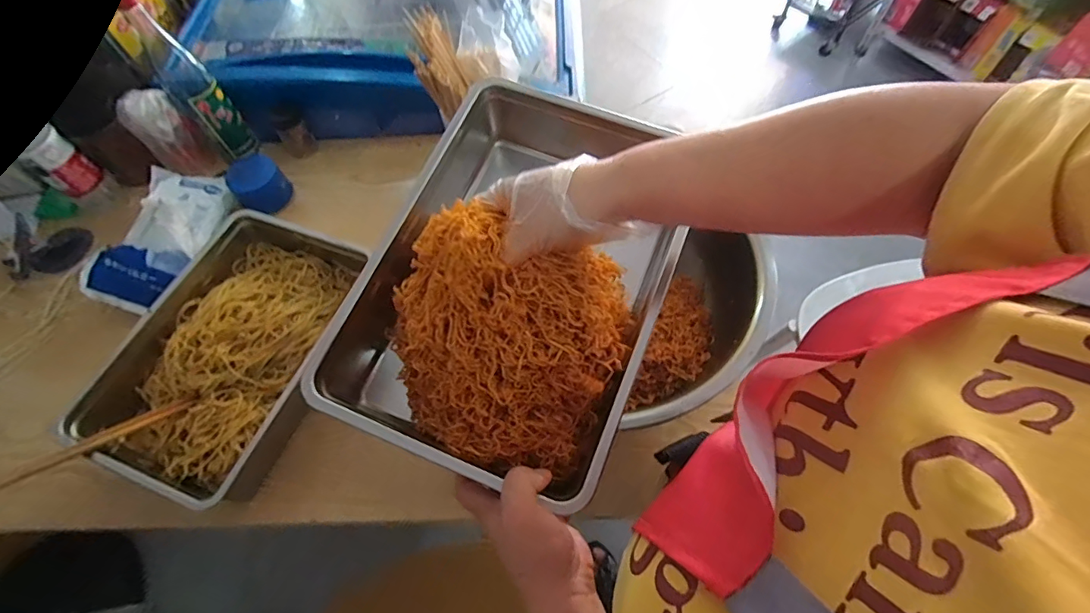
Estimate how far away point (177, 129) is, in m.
0.709
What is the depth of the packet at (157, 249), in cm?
68.5
